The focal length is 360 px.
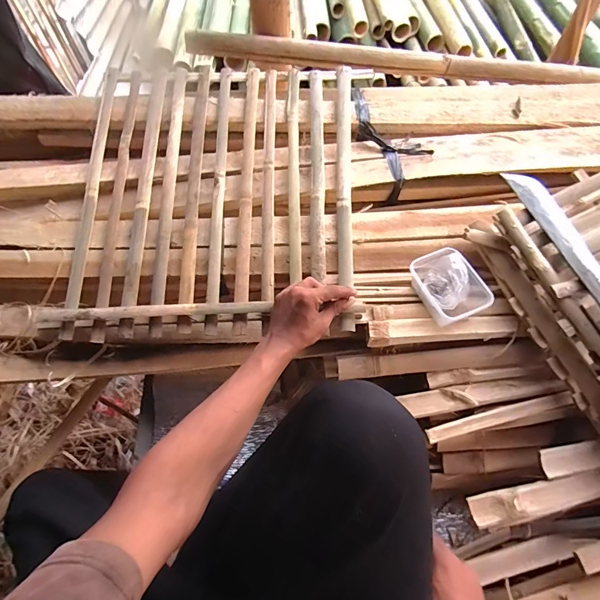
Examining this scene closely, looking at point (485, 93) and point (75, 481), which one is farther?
point (485, 93)

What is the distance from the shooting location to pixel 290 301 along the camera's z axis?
1.604ft

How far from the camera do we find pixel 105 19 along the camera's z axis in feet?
5.118

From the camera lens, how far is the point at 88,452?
96.2cm

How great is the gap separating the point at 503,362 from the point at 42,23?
69.93 inches

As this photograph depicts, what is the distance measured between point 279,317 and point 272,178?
0.811 feet

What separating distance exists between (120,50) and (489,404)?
212.4 cm

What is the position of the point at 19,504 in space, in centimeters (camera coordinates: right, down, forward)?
(-40.1, 29.1, 50.5)

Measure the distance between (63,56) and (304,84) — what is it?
128.5cm

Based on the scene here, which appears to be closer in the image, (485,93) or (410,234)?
(410,234)

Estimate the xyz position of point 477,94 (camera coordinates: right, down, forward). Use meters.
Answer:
(0.344, -0.402, 0.702)

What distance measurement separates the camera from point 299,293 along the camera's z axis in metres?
0.483

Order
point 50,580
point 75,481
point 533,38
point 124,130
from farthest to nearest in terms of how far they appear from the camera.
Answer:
1. point 533,38
2. point 124,130
3. point 75,481
4. point 50,580

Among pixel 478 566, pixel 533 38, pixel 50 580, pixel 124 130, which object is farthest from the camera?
pixel 533 38

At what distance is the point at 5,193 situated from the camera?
595 millimetres

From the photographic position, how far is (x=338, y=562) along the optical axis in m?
0.295

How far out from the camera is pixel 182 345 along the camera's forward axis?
22.94 inches

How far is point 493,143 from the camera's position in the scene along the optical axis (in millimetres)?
656

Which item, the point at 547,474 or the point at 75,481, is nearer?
the point at 547,474

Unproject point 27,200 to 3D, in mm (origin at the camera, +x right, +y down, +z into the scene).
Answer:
(-464, -171, 593)

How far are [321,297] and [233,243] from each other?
0.645ft

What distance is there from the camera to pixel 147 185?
0.589 metres

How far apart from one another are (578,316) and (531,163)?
0.946ft
